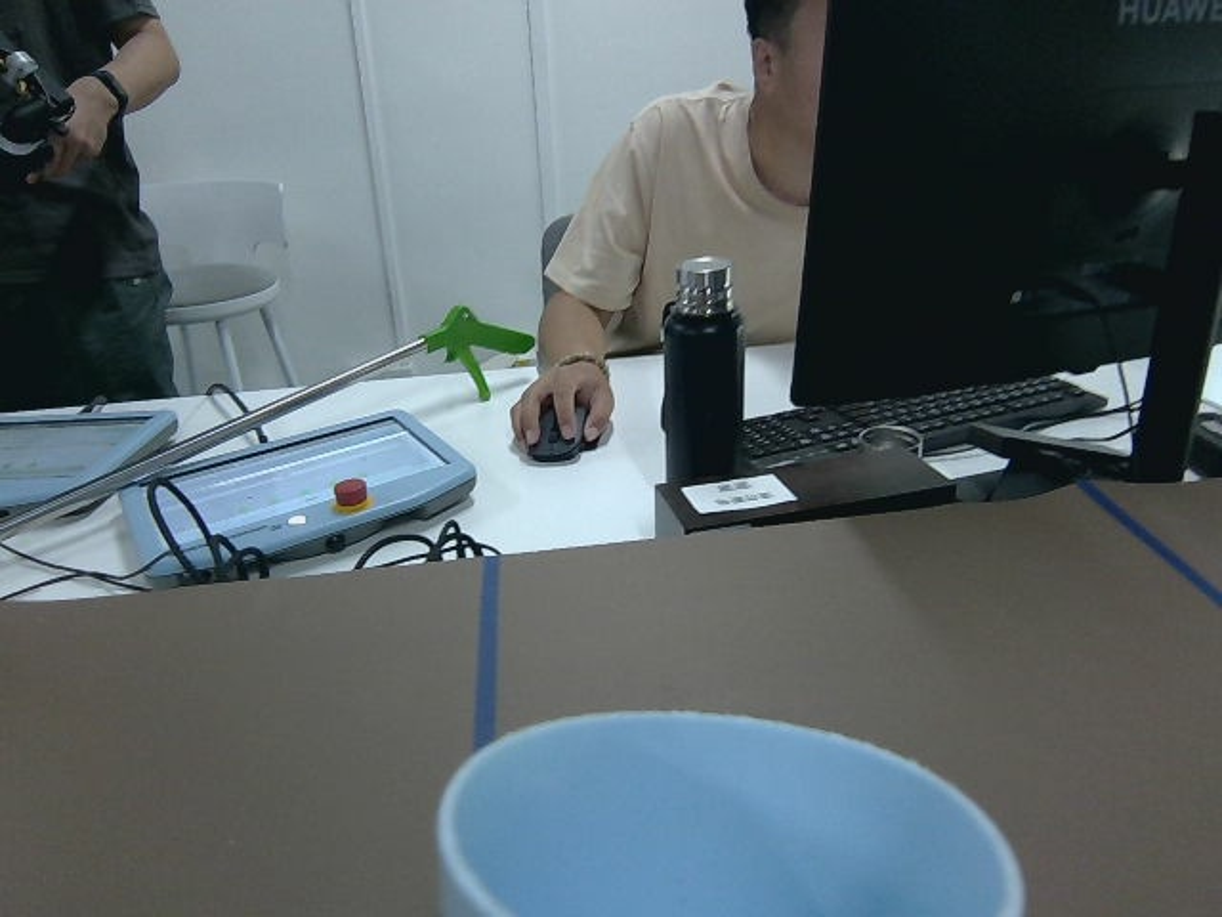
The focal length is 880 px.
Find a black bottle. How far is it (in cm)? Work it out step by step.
Location: (701, 325)
Edge pixels: (665, 369), (741, 369)
Apparent size = 741 - 665 = 76 px
Actual size ~ 6.4 cm
Depth = focal length * actual size / apparent size = 880 * 6.4 / 76 = 74.1 cm
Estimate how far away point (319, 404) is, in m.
1.106
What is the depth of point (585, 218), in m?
1.209
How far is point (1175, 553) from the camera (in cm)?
52.8
